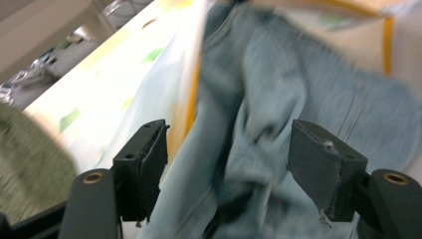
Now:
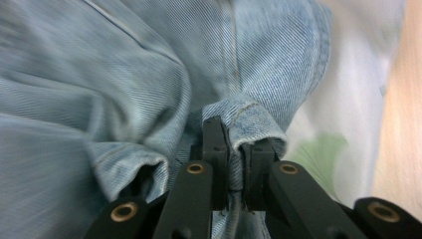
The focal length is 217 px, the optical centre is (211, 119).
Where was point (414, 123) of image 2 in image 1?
out of view
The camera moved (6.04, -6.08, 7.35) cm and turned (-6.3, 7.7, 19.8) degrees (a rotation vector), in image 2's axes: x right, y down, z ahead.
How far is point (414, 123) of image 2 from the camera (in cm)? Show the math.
Same point in image 1: out of view, so can't triangulate
Depth ≈ 13.3 cm
